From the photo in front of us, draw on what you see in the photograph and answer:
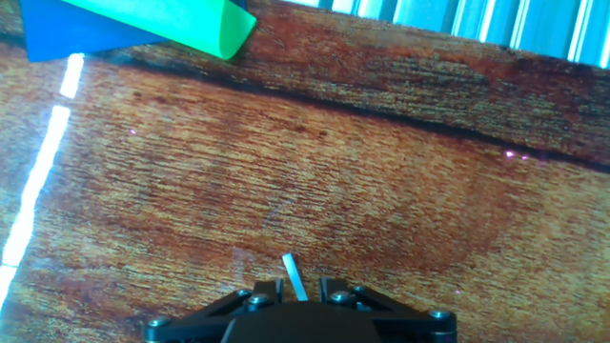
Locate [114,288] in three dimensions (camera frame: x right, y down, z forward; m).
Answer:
(-0.119, 0.075, 0.268)

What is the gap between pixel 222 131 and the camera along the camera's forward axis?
0.892ft

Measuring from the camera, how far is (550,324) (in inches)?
10.68

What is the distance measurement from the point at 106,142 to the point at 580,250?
30.6 centimetres

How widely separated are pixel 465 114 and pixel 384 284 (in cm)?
11.9

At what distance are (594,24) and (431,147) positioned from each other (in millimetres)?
133

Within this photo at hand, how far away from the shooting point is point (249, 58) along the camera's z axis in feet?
0.897

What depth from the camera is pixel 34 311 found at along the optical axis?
267 millimetres

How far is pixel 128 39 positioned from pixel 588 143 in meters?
0.298

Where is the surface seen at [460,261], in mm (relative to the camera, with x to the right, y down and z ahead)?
(96, 59, 271)

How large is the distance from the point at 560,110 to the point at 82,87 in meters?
0.303

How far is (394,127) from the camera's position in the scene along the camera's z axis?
274 millimetres

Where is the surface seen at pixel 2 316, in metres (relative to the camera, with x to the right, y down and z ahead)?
(-0.189, 0.093, 0.266)

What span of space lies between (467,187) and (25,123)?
280mm

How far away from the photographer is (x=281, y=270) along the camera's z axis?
27.0 cm

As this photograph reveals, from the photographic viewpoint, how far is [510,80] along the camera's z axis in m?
0.275

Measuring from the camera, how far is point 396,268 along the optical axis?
0.271 metres

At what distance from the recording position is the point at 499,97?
0.901 feet
